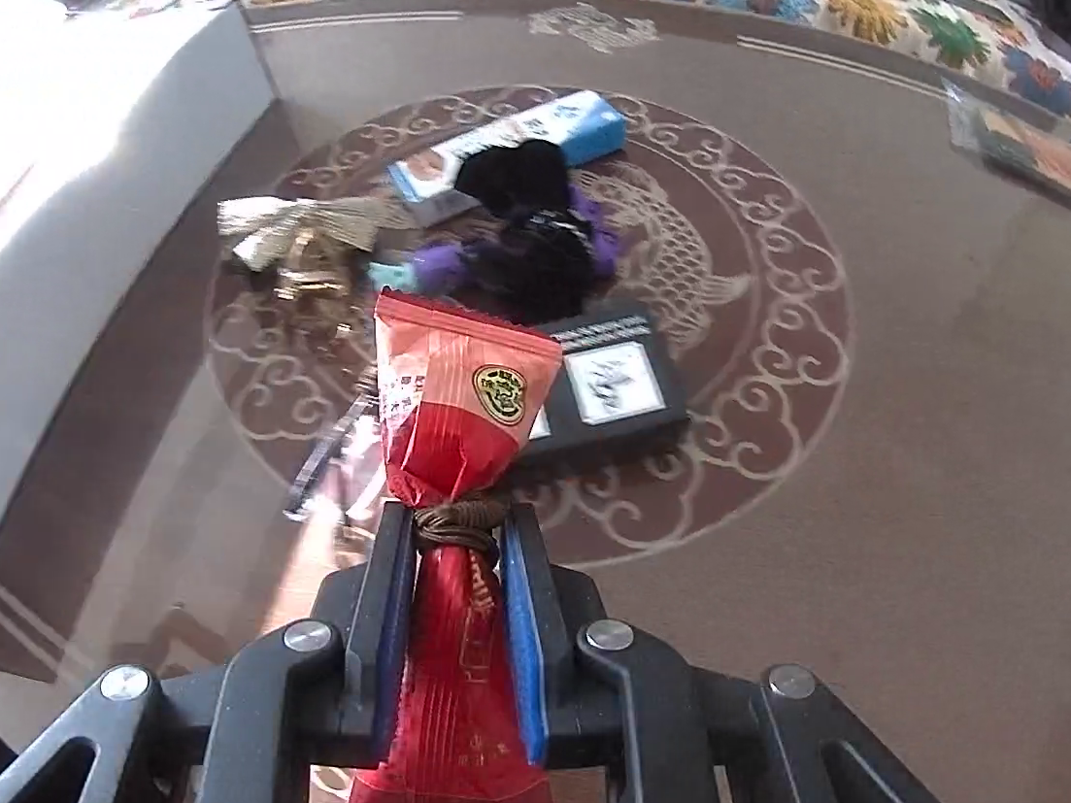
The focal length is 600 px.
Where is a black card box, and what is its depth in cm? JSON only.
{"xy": [613, 381], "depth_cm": 23.4}
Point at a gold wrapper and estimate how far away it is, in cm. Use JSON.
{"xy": [295, 236], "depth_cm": 29.3}
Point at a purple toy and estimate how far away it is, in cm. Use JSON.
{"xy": [443, 264], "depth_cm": 29.9}
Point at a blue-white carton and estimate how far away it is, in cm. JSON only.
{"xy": [575, 125], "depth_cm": 33.8}
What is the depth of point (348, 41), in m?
0.502
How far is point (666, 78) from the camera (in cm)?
39.6
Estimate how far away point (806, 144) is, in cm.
33.8
